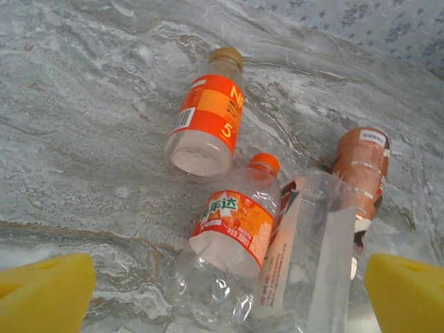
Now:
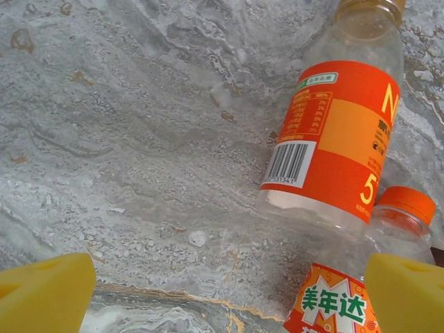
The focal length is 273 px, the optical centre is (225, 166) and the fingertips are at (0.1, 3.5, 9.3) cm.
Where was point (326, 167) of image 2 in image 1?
[201, 116]
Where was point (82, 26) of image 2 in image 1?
[40, 58]
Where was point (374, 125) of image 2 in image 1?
[226, 101]
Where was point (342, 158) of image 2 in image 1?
[209, 112]
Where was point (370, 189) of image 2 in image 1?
[228, 130]
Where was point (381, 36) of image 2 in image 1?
[230, 70]
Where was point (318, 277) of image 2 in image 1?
[209, 201]
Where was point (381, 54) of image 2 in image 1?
[229, 75]
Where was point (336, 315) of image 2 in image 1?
[220, 209]
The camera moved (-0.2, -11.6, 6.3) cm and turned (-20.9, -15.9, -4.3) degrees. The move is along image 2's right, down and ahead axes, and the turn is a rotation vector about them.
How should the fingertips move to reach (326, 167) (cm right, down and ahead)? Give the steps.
Same point in image 1: (201, 116)
Lens distortion: small
Corrected for the turn = (201, 116) rotated by (20.9, 15.9, 4.3) degrees = (289, -1)
Parallax in y = -1 - 167 = -168 px
Pixels from centre = -1 - 166 = -167 px
Depth = (focal length * move down - pixels from centre * move ahead) / parallax = (273 * (-11.6) - (-167) * 6.3) / (-168) = (-3166.8 - (-1052.1)) / (-168) = -2114.7 / (-168) = 12.6 cm
Right of the camera = (x - centre x) * depth / focal length = (326 - 225) * 12.6 / 273 = 4.7 cm
Down from the camera = (y - centre y) * depth / focal length = (167 - 166) * 12.6 / 273 = 0.0 cm
From the fingertips = (right, down, depth) - fingertips = (4.7, 0.0, 12.6) - (0.1, 3.5, 9.3) = (4.6, -3.5, 3.3) cm
Between the fingers? no
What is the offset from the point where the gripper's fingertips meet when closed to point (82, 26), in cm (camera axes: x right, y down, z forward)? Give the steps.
Same point in image 1: (40, 58)
Lens distortion: small
Corrected for the turn = (40, 58) rotated by (20.9, 15.9, 4.3) degrees = (119, -68)
Parallax in y = -68 - 26 = -94 px
Pixels from centre = -68 - 166 = -234 px
Depth = (focal length * move down - pixels from centre * move ahead) / parallax = (273 * (-11.6) - (-234) * 6.3) / (-94) = (-3166.8 - (-1474.2)) / (-94) = -1692.6 / (-94) = 18.0 cm
Right of the camera: about -9.5 cm
Down from the camera: about -9.3 cm
From the fingertips = (right, down, depth) - fingertips = (-9.5, -9.3, 18.0) - (0.1, 3.5, 9.3) = (-9.6, -12.8, 8.7) cm
Between the fingers? no
